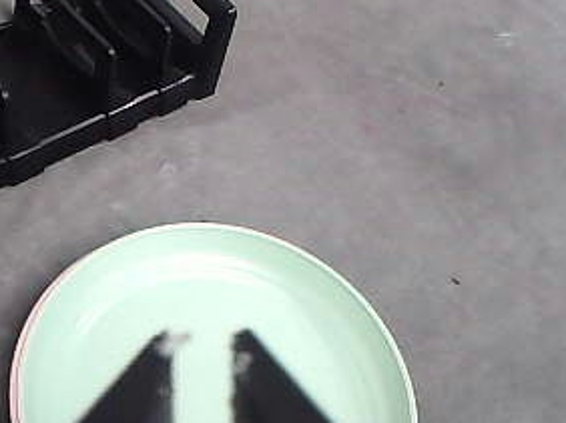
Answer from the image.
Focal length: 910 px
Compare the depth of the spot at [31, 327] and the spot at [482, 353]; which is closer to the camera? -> The spot at [31, 327]
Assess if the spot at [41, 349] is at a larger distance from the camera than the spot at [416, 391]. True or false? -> False
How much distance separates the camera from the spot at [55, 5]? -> 560 mm
